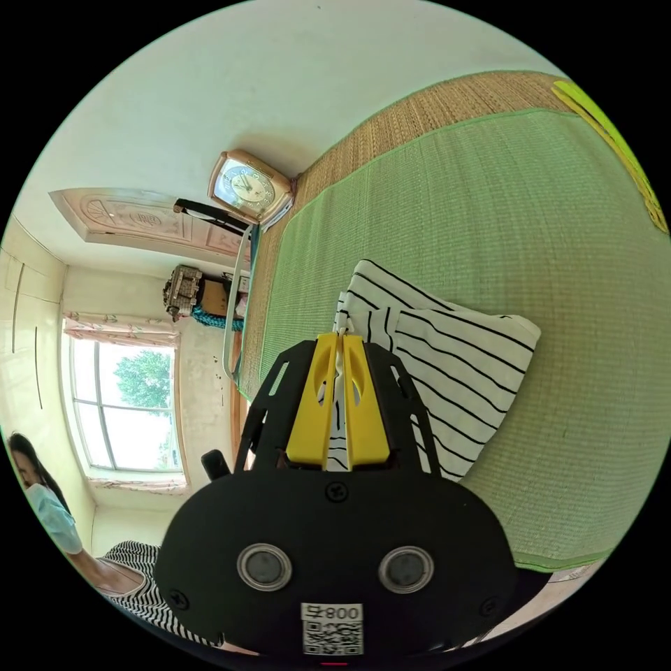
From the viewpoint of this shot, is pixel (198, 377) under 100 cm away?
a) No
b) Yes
a
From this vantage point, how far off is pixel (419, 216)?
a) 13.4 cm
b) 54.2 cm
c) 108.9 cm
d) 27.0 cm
d
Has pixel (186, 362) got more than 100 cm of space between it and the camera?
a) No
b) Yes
b
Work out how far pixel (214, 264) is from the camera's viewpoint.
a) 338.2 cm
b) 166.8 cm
b
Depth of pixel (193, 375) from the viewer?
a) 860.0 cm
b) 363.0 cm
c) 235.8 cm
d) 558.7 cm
c
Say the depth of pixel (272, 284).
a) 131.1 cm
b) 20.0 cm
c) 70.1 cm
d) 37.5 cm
c
